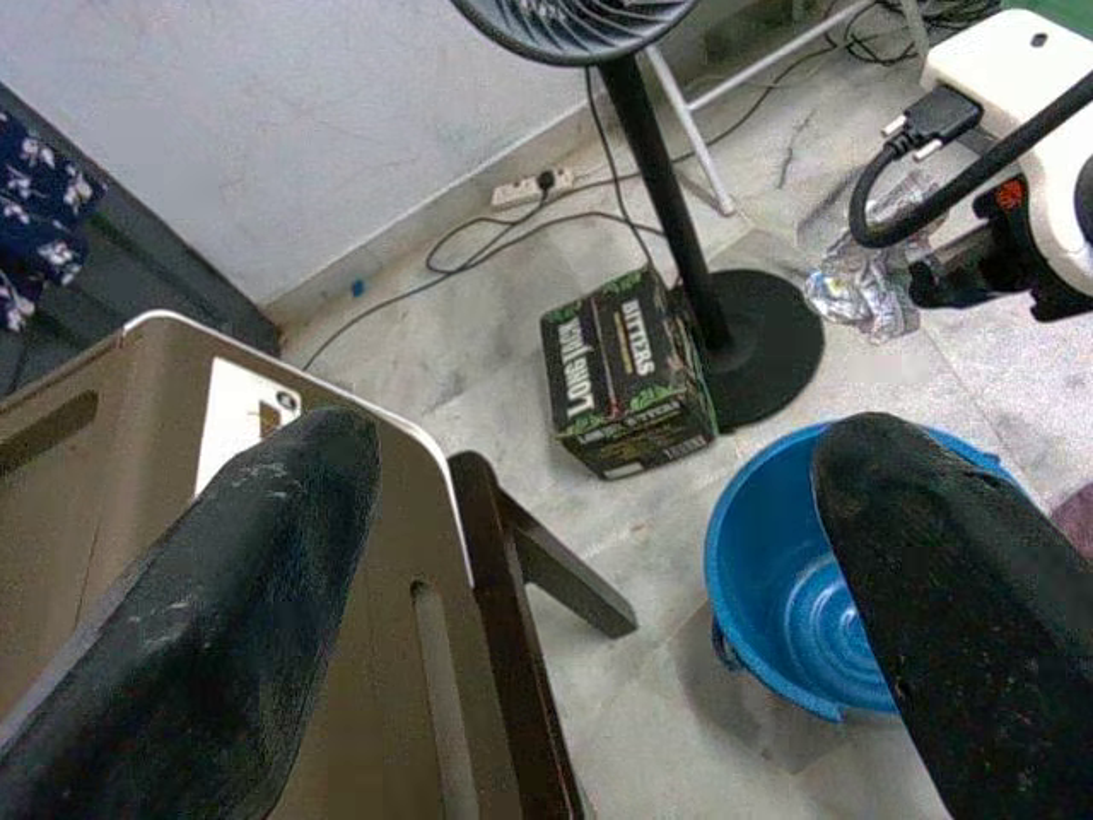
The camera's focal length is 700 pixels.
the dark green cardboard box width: 7.9 inches
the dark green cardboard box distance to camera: 34.0 inches
